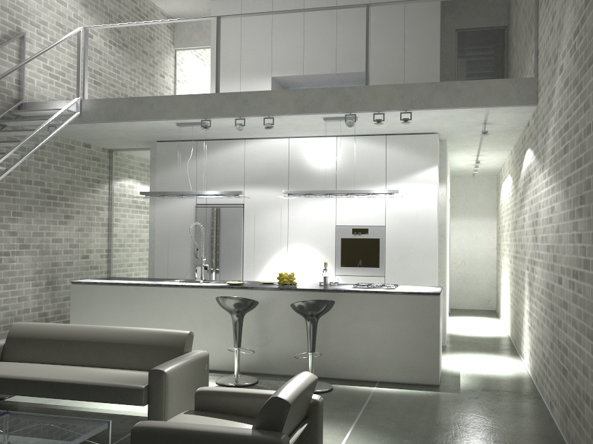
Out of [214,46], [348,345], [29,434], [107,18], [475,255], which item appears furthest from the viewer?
[475,255]

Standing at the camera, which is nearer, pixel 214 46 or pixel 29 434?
pixel 29 434

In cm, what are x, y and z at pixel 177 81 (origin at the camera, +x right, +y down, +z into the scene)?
(-244, -288, 1255)

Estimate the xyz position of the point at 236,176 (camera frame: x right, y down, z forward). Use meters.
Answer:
(-0.88, -0.67, 8.95)

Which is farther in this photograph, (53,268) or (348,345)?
(53,268)

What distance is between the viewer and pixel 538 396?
590cm

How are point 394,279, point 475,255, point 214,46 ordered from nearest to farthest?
point 394,279 → point 214,46 → point 475,255

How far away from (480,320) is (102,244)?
7110 millimetres

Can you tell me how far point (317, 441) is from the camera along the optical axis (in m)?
3.72

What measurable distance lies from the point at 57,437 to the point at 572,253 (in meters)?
3.76

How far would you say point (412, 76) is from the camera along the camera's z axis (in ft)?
34.3

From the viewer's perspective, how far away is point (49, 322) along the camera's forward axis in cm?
875

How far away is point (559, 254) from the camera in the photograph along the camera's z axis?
16.5ft

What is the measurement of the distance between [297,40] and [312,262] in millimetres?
4535

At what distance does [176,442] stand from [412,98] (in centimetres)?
491

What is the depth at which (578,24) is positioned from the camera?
4295 millimetres

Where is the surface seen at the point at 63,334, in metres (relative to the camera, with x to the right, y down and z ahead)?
(-2.10, 1.02, 5.51)

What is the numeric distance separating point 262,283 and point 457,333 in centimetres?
422

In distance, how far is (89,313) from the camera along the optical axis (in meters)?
7.36

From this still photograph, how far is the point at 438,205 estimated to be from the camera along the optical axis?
873 cm

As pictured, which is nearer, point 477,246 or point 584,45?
point 584,45

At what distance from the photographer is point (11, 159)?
803 centimetres

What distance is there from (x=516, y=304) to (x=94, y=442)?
6.33 metres
